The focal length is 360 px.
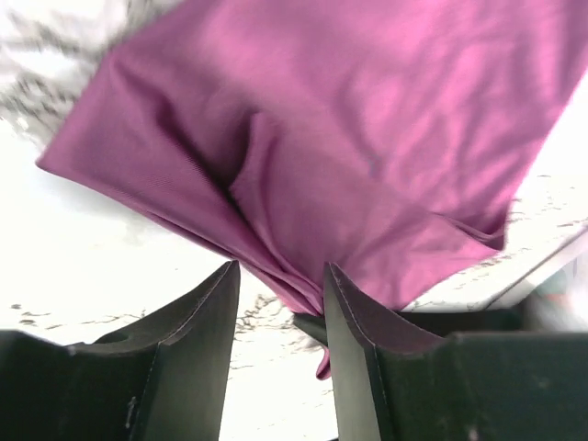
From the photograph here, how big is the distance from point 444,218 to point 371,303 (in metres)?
0.184

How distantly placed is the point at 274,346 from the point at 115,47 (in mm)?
205

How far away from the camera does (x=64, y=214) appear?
0.140 meters

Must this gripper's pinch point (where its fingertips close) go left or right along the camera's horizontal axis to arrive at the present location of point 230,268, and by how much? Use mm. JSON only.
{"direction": "left", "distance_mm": 18}

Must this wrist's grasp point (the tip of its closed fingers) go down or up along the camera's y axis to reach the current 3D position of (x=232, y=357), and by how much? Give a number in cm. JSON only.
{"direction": "down", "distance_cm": 7.0}

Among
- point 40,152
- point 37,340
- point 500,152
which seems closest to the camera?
point 37,340

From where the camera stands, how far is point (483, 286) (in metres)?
0.370

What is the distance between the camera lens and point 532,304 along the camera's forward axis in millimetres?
407

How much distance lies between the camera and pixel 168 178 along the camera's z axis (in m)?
0.147

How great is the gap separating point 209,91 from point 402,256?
7.19 inches

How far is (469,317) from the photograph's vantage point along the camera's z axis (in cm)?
37.4

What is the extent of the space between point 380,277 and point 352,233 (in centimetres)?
5.7

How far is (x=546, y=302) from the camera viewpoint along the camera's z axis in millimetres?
401

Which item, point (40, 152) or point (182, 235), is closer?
point (40, 152)

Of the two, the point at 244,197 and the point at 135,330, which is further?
the point at 244,197

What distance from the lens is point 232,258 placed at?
185 mm

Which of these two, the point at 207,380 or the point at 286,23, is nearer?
the point at 207,380

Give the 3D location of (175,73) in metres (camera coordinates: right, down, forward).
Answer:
(-0.044, -0.056, 0.131)

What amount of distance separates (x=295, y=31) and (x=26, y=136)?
0.105m

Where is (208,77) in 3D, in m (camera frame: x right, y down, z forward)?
(-0.034, -0.056, 0.137)

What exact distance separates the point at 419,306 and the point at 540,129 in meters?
0.172

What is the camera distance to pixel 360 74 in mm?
168

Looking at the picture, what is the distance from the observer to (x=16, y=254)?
0.139 m

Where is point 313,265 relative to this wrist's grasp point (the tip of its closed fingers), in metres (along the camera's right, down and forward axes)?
(0.017, 0.007, 0.074)

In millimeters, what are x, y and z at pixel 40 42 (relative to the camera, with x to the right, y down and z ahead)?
(-78, -56, 109)

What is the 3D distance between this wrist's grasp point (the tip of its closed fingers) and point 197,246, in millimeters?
51

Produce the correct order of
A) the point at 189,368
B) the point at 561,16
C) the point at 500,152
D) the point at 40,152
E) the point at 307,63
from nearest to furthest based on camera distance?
1. the point at 189,368
2. the point at 40,152
3. the point at 307,63
4. the point at 561,16
5. the point at 500,152
